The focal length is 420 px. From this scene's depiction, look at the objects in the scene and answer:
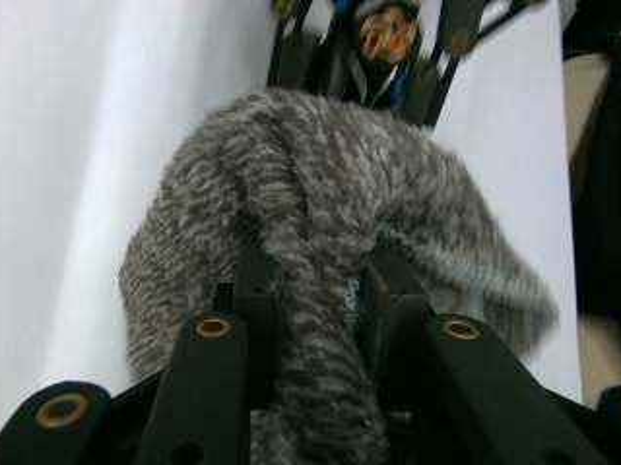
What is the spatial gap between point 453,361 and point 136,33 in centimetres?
21.5

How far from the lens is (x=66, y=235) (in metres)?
0.184

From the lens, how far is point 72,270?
0.595ft

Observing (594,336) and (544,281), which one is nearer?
(544,281)

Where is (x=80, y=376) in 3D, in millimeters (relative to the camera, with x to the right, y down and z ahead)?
(-99, 62, 172)

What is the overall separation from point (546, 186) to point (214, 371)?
0.607 feet

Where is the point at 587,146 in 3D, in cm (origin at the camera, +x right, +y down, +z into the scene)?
(18.6, -5.9, 30.1)

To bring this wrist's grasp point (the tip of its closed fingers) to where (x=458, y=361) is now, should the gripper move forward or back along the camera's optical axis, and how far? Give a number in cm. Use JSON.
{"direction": "back", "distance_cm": 5.0}

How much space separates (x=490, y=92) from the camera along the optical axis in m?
0.204

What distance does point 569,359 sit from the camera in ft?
0.597

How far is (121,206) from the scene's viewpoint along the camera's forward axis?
0.616 ft

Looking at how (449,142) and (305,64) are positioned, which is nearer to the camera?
(305,64)

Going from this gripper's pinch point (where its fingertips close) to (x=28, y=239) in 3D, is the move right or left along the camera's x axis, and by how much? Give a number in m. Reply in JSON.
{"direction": "left", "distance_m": 0.130}

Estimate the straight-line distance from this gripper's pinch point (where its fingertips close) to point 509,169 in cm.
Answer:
12.7

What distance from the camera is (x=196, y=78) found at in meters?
0.201

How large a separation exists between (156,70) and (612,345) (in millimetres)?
315

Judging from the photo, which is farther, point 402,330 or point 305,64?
point 305,64

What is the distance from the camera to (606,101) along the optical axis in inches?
11.95

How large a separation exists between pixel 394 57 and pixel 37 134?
0.565ft

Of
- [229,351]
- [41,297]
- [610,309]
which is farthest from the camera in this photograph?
[610,309]

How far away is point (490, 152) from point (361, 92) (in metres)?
0.102

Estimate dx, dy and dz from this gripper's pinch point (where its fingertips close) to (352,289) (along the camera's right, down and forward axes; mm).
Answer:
(8, 3, -32)

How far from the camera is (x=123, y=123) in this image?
0.642 ft

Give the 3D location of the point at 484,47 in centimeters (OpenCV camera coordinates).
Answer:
(8.2, -8.9, 20.8)

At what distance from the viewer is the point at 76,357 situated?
174mm

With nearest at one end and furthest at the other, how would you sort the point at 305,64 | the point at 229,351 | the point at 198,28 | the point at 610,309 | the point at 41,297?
the point at 229,351 → the point at 305,64 → the point at 41,297 → the point at 198,28 → the point at 610,309
